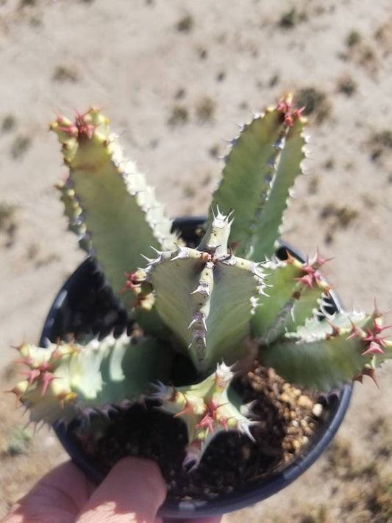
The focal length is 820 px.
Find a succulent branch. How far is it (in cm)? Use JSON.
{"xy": [108, 199], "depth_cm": 26.5}
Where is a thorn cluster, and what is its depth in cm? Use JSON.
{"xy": [289, 109], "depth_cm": 25.8}
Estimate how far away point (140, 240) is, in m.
0.28
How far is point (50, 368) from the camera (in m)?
0.24
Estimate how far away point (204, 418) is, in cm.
23.5
